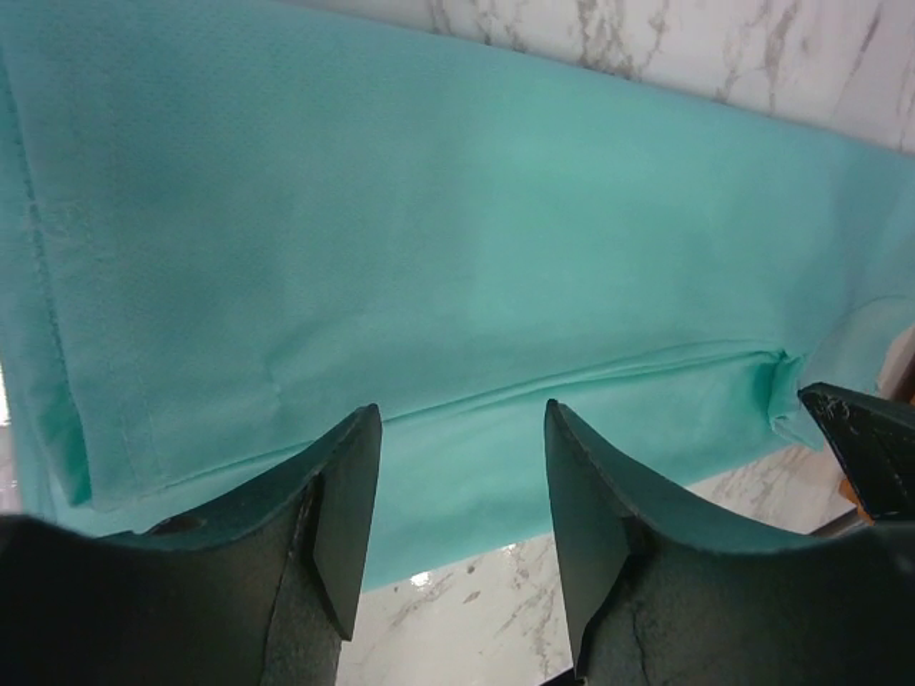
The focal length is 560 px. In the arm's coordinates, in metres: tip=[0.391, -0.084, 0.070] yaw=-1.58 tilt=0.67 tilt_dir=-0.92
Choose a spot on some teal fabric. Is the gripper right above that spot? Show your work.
Teal fabric: at (283, 217)
Spot straight below the gripper: (371, 333)
Gap right in the image ≈ -0.024 m
Gap up in the image ≈ 0.045 m
Image right, in the arm's axes = (cos(yaw), sin(yaw)) = (cos(-1.58), sin(-1.58)) = (-0.009, -1.000)
Image up, in the arm's axes = (-sin(yaw), cos(yaw)) = (1.000, -0.009)
Move = gap right × image right + gap up × image up = -0.024 × (-0.009, -1.000) + 0.045 × (1.000, -0.009) = (0.045, 0.024) m
Target = tip + move = (0.391, -0.084) + (0.045, 0.024) = (0.436, -0.060) m
Distance to move = √(0.045² + 0.024²) = 0.051 m
Lined up (within 0.02 m)? 0.051 ≥ 0.02, so no
